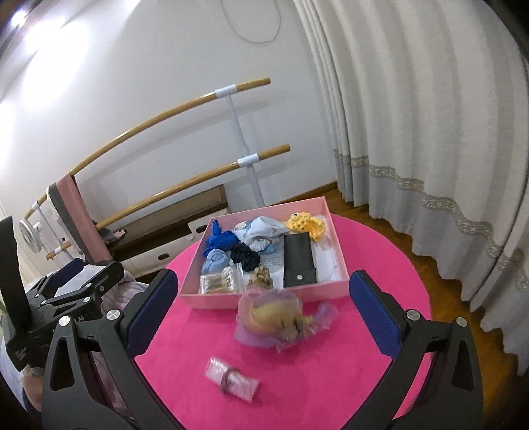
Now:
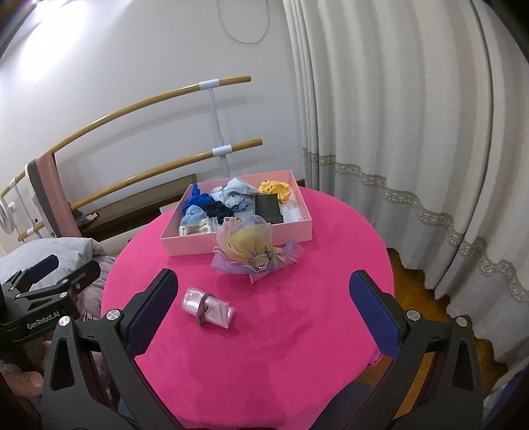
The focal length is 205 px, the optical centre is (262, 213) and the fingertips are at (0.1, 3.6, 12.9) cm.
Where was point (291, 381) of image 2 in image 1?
out of view
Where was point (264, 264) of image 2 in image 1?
[292, 337]
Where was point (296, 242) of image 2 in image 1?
[330, 302]
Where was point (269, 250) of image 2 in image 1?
[298, 321]
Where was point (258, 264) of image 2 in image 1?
[286, 337]
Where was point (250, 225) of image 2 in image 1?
[275, 301]
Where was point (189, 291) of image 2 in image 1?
[212, 361]
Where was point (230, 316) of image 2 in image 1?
[254, 388]
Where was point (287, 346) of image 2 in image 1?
[312, 420]
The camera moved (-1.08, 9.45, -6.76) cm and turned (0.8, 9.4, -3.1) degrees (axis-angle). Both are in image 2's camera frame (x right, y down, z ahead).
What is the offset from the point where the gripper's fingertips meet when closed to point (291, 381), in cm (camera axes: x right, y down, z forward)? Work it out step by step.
Match in image 1: out of view, so can't triangulate
Depth by eye ~ 17.7 cm
Right of the camera ~ 3.4 cm
Down from the camera ~ 19.6 cm
Offset = (right, down, depth) - fingertips = (3.4, 19.6, 17.7) - (0.1, 3.6, 12.9) = (3.3, 16.0, 4.8) cm
Between the fingers? no
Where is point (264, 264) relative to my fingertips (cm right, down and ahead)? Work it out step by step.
Match in image 1: (292, 337)
Lens distortion: too large to triangulate
Depth by eye ~ 31.2 cm
Right of the camera ~ 0.2 cm
Down from the camera ~ 8.0 cm
Offset = (right, down, depth) - fingertips = (0.2, 8.0, 31.2) - (0.1, 3.6, 12.9) = (0.1, 4.4, 18.3) cm
Between the fingers? no
